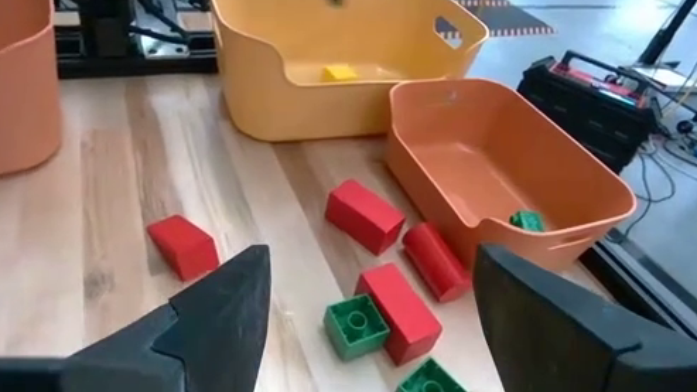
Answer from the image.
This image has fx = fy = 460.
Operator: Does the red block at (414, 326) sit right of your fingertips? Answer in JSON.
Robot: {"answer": true}
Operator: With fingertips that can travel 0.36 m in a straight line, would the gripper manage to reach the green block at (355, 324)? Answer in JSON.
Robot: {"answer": true}
